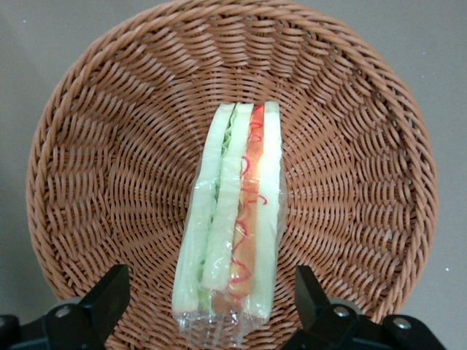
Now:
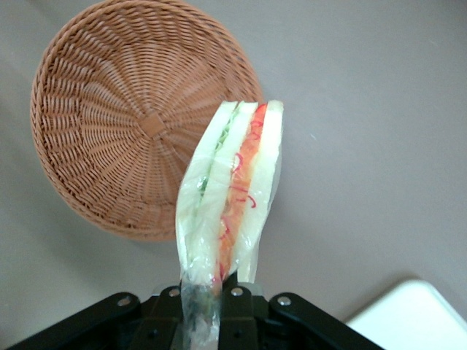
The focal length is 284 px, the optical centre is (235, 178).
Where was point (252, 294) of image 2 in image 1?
on the gripper
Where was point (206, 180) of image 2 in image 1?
moved
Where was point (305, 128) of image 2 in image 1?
[440, 256]
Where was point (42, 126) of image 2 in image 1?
[49, 164]
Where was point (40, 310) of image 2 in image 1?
out of view
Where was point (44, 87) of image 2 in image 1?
[73, 102]
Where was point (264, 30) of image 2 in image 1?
[429, 107]
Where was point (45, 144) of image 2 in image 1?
[46, 195]
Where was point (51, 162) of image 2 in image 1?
[48, 226]
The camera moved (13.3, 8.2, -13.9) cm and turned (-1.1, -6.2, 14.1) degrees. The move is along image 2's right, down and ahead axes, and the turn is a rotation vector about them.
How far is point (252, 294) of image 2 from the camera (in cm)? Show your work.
Same point in image 1: it moves with the camera, so can't triangulate
Depth ≈ 12.0 cm
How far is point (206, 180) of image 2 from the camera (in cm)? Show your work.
Same point in image 1: it moved, so can't triangulate
Depth ≈ 16.0 cm
